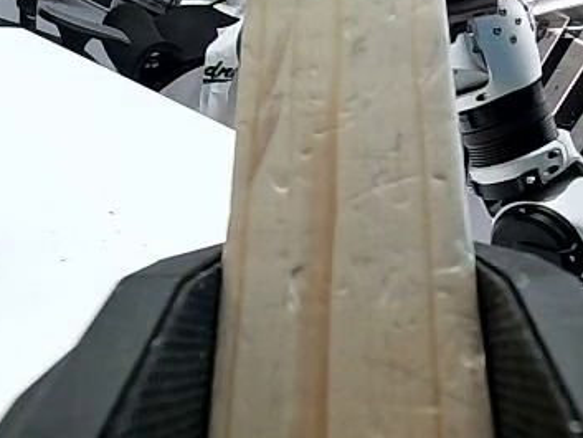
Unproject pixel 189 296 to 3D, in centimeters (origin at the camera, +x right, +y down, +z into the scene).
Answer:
(-1.4, 1.1, 7.2)

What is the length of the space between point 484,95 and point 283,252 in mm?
292

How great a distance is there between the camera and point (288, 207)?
8.3 centimetres

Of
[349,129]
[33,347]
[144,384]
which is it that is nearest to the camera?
[144,384]

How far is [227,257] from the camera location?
82 millimetres

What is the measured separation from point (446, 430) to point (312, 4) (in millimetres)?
77

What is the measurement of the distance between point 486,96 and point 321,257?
0.291 m

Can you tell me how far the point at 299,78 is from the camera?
0.297ft

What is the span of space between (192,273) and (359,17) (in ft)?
0.184

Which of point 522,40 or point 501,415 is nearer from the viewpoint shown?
point 501,415

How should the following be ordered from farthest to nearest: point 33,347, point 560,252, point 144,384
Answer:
point 560,252
point 33,347
point 144,384

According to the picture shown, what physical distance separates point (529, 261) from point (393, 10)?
0.053 metres

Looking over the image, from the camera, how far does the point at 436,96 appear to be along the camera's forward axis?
0.086 m

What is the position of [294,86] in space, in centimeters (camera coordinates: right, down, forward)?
(0.1, -2.4, 9.0)

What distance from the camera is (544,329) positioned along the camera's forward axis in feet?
0.191

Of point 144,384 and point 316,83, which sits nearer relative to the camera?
point 144,384

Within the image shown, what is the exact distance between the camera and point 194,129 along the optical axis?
27.49 inches

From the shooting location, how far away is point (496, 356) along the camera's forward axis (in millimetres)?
69

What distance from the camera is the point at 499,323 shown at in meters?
0.068

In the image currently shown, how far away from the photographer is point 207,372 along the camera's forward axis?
76 millimetres

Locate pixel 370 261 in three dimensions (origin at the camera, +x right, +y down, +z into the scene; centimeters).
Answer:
(1.3, 0.7, 7.8)

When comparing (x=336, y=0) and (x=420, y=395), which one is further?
(x=336, y=0)
